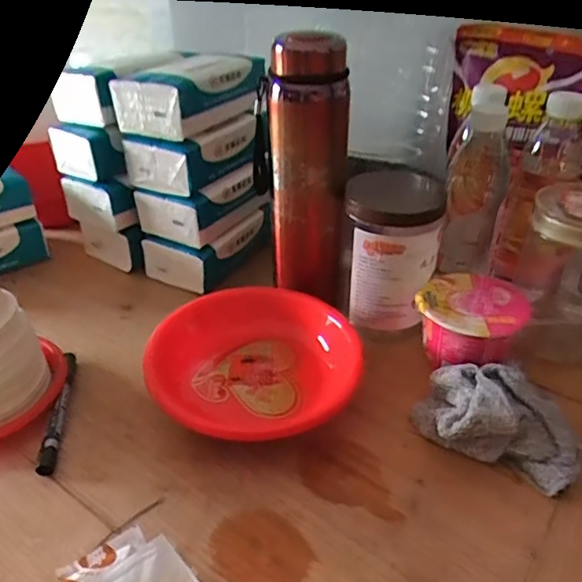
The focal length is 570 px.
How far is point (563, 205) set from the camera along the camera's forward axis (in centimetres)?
50.1

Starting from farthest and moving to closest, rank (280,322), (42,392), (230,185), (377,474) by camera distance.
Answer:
1. (230,185)
2. (280,322)
3. (42,392)
4. (377,474)

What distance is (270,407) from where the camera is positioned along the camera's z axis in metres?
0.504

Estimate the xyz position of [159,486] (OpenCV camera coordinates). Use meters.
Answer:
(-0.104, 0.154, 0.448)

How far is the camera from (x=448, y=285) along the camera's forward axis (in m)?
0.556

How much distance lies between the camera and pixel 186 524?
0.420 m

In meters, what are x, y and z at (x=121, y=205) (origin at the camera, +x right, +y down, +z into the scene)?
(-0.191, -0.096, 0.643)

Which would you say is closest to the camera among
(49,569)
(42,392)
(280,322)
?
(49,569)

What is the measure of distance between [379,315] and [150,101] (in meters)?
0.314

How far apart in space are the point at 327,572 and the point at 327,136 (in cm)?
36.6

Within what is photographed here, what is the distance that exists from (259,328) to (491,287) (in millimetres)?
231

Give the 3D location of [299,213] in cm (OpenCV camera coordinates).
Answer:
(0.8, -7.6, 55.9)

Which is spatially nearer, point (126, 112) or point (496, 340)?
point (496, 340)

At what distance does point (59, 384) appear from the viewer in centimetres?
52.1

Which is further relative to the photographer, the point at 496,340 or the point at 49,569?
the point at 496,340

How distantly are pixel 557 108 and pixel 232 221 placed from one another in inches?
14.43

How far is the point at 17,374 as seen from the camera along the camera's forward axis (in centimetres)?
49.6

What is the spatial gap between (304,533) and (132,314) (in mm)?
327

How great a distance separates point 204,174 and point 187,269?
107 millimetres

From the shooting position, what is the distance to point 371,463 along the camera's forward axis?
46.5 cm

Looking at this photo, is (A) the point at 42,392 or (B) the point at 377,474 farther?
(A) the point at 42,392

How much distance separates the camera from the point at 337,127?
53.9 centimetres

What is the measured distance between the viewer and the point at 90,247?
2.377 feet
